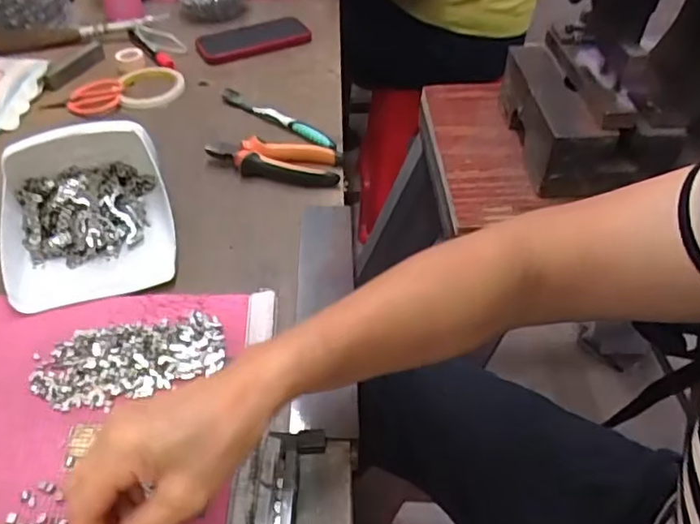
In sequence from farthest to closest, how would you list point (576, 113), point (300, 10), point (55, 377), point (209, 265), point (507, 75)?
point (300, 10)
point (507, 75)
point (576, 113)
point (209, 265)
point (55, 377)

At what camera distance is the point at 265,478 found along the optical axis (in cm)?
37.1

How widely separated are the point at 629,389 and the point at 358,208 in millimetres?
783

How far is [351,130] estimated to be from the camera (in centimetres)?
182.4

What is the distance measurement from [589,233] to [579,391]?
875mm

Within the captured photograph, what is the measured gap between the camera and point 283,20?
908 millimetres

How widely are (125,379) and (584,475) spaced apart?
398 millimetres

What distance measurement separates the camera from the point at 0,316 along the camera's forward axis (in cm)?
46.9

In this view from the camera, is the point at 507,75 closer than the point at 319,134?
No

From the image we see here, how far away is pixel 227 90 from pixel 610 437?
57.0cm

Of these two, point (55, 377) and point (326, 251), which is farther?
point (326, 251)

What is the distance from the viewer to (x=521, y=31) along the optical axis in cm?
122.3

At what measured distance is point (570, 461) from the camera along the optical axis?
556 millimetres

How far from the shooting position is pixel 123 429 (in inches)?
11.63

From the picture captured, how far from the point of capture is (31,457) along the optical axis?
389mm

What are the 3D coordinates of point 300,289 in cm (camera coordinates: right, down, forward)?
(-4.6, 2.4, 51.8)

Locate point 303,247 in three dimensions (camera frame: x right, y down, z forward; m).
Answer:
(-0.045, -0.014, 0.539)

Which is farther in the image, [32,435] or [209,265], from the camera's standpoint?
[209,265]

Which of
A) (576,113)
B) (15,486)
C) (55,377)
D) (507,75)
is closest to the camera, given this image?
(15,486)

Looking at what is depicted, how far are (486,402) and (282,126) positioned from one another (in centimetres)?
38.4

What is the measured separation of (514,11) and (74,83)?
856 mm

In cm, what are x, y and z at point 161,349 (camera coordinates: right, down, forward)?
(-14.8, 6.8, 44.4)

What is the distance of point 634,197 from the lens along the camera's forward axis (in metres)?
0.370
